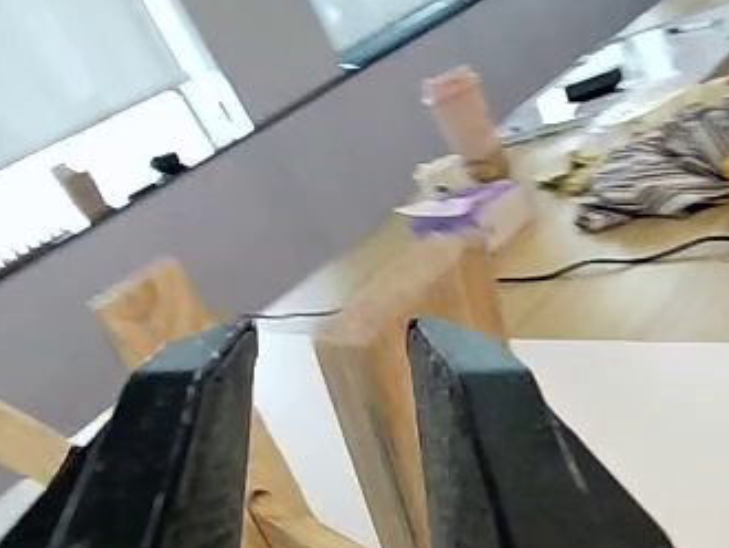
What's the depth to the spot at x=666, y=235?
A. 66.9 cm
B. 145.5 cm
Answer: A
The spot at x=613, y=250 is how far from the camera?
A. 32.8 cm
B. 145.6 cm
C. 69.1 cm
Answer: C
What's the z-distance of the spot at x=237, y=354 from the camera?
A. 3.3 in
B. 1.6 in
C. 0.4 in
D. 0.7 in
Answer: A
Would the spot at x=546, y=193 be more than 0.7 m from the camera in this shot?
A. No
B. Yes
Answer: B
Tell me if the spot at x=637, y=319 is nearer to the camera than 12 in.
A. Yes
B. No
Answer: B
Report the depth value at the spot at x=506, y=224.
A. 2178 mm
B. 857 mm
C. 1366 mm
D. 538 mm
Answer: B
